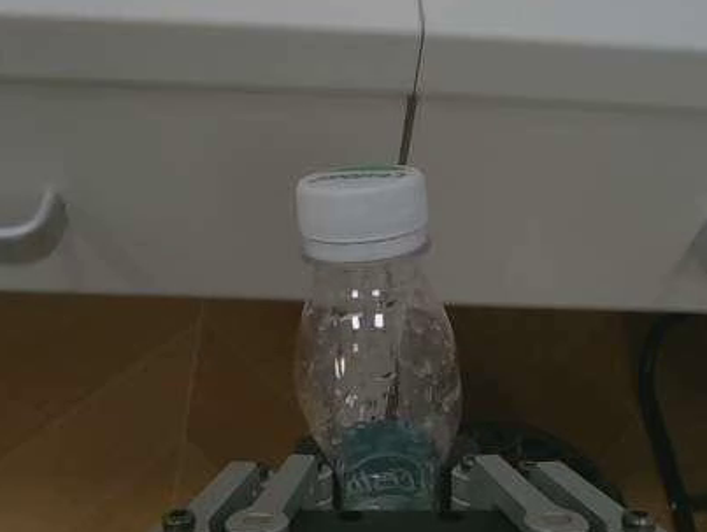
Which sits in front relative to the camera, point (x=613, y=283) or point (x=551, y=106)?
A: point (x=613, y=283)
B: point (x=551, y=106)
B
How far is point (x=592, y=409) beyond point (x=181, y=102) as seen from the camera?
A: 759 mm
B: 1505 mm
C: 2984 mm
A
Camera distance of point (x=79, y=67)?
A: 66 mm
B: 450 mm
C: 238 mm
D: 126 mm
C
